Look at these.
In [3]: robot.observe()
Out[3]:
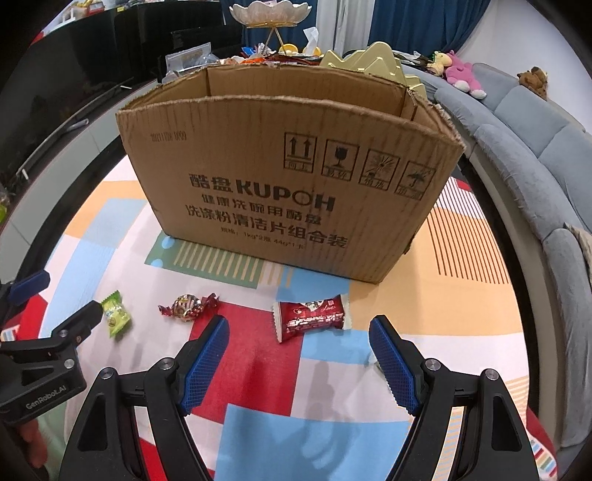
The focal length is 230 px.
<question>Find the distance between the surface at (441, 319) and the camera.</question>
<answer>roughly 19.2 centimetres</answer>
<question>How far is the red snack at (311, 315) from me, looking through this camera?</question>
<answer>roughly 17.3 centimetres</answer>
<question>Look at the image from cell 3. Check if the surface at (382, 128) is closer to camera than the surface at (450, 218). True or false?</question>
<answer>true</answer>
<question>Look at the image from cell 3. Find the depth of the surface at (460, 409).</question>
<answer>roughly 13.8 centimetres</answer>
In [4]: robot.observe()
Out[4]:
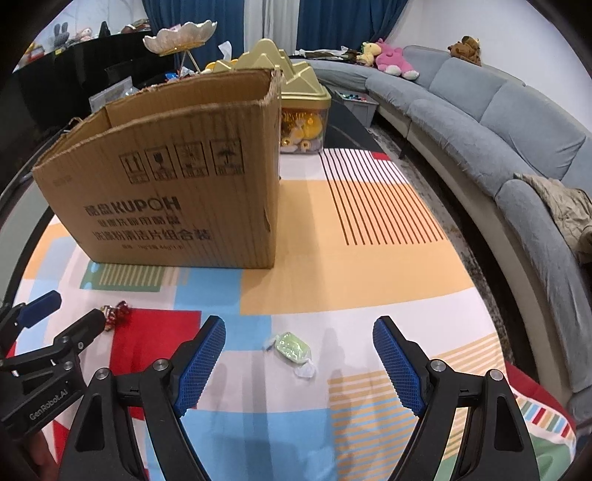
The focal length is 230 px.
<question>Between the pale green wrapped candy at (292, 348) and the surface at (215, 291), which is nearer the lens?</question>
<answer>the pale green wrapped candy at (292, 348)</answer>
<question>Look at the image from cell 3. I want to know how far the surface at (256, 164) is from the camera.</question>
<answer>roughly 12.4 centimetres</answer>
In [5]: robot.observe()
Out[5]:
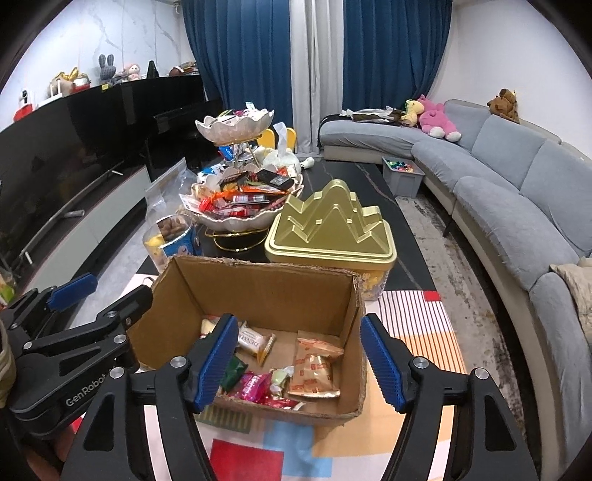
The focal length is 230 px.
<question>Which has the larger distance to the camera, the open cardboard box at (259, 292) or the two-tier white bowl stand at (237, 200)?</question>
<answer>the two-tier white bowl stand</answer>
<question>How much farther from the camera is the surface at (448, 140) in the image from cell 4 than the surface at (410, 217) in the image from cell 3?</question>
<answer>55.2 centimetres</answer>
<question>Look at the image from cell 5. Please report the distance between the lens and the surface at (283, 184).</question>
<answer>roughly 47.4 centimetres</answer>
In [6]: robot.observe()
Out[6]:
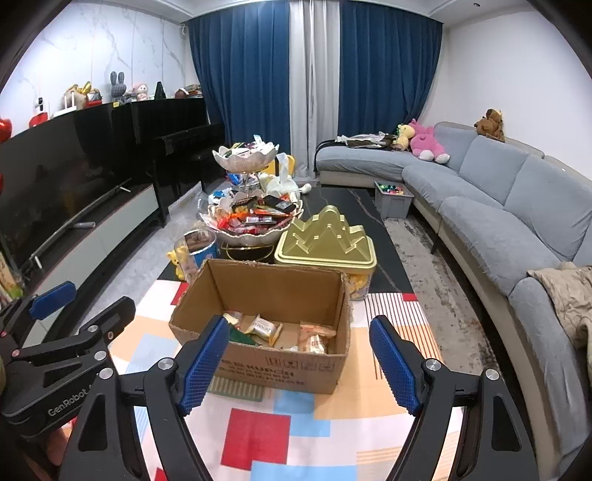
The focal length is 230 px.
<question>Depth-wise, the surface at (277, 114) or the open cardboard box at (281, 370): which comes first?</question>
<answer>the open cardboard box at (281, 370)</answer>
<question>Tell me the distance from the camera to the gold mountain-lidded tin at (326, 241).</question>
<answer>roughly 43.7 centimetres</answer>
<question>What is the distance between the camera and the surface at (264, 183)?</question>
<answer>roughly 94.0 centimetres</answer>
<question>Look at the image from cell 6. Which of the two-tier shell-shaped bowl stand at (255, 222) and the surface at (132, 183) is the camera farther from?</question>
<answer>the surface at (132, 183)</answer>
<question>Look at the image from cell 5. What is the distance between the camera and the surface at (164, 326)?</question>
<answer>roughly 24.3 centimetres</answer>
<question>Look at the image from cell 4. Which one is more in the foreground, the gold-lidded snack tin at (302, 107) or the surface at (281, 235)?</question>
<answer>the surface at (281, 235)</answer>
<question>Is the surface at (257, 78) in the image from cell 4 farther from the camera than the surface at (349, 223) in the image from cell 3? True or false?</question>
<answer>true</answer>
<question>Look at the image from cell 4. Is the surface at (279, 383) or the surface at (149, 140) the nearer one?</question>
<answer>the surface at (149, 140)</answer>
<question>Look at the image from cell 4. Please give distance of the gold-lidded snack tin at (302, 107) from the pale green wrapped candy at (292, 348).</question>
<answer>roughly 30.3 centimetres</answer>
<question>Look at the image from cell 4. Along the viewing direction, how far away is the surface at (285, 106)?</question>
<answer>roughly 27.5 centimetres</answer>
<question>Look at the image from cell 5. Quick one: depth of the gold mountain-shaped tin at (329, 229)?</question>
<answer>roughly 32.7 centimetres</answer>
